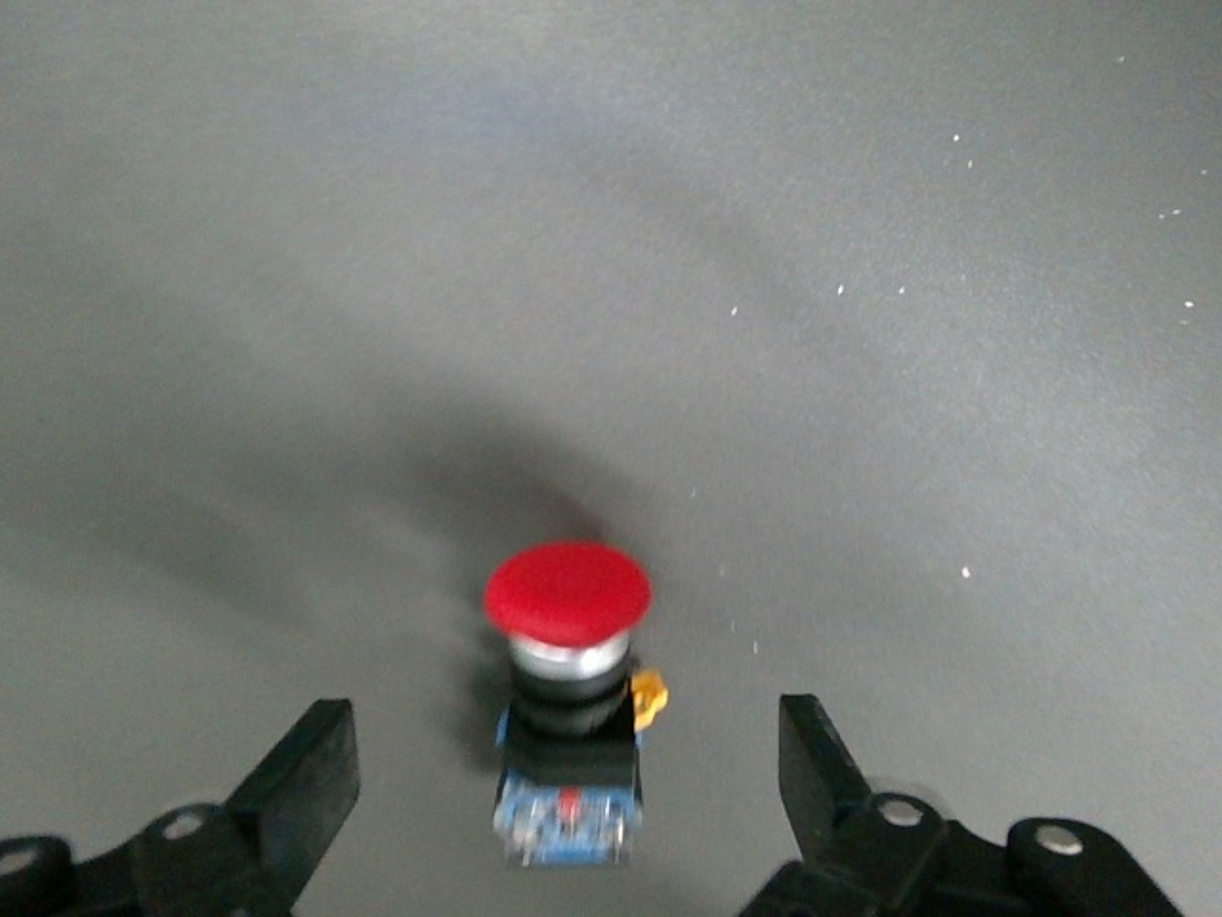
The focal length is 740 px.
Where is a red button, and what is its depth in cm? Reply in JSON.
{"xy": [566, 593], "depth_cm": 17.1}
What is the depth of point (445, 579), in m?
0.196
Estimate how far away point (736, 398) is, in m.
0.182
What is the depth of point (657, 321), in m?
0.175
